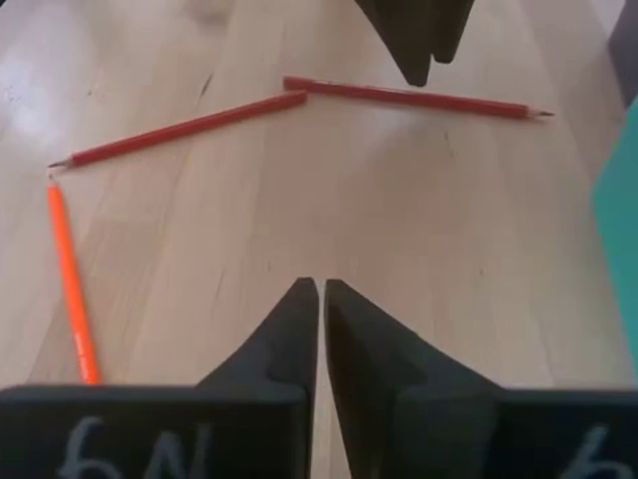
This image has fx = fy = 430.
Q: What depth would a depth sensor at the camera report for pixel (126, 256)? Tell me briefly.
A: 22.8 centimeters, roughly.
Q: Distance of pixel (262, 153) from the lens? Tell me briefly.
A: Pixel (262, 153) sits about 27.2 centimeters away.
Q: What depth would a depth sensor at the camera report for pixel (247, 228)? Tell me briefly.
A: Approximately 23.9 centimeters.
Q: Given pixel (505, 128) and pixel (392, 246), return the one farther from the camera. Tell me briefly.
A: pixel (505, 128)
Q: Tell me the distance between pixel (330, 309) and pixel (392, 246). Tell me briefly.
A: I'd say 13.8 centimeters.
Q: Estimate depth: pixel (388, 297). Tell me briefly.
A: 21.6 centimeters.
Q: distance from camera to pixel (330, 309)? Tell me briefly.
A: Pixel (330, 309) sits about 9.9 centimeters away.
